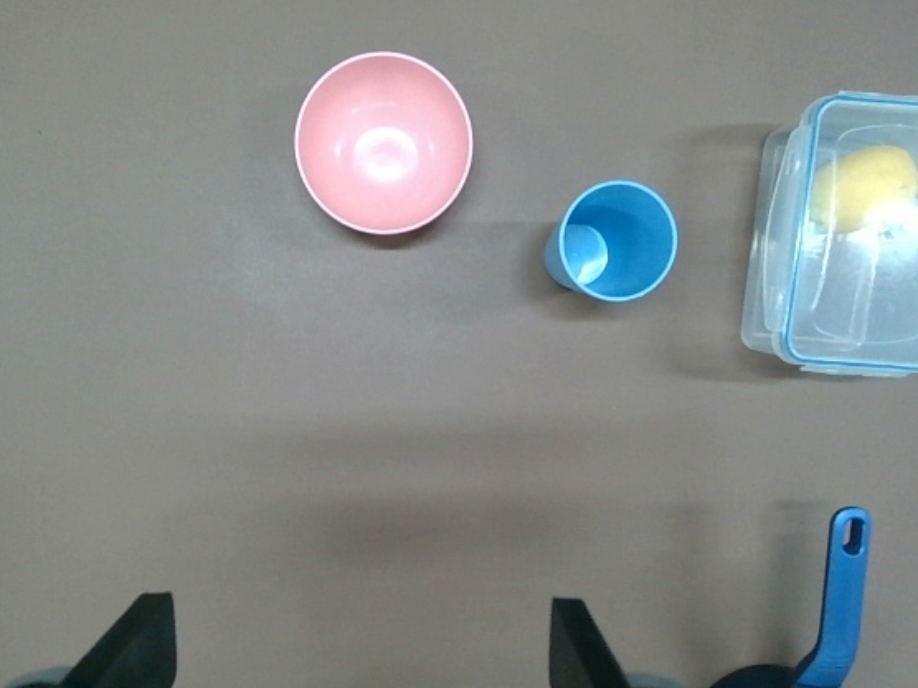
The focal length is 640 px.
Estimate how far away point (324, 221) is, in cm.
54.1
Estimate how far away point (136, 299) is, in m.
0.544
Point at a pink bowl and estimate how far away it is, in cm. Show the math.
Location: (382, 124)
Opposite edges: (383, 53), (383, 233)
Span in the image = 233 - 53 = 180 px
True span ≈ 13.4 cm
Depth = focal length * true span / span in the image = 640 * 13.4 / 180 = 47.6 cm
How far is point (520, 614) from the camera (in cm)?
57.8
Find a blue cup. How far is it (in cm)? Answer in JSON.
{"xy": [613, 245], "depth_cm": 52.8}
